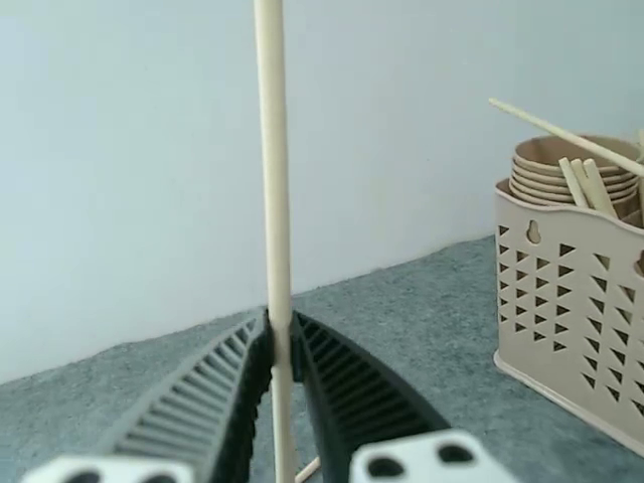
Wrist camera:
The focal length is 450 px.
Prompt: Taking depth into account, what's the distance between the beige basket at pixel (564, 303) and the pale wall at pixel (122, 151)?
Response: Roughly 38.9 centimetres.

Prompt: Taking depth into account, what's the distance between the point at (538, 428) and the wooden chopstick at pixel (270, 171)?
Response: Roughly 30.1 centimetres.

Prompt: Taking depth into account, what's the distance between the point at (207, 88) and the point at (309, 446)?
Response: Roughly 32.9 centimetres.

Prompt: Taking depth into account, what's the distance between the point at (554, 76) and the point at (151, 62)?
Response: Roughly 46.8 centimetres.

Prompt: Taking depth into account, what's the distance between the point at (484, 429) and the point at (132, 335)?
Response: Roughly 35.8 centimetres.

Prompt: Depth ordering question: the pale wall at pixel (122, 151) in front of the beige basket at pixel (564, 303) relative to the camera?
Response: No.

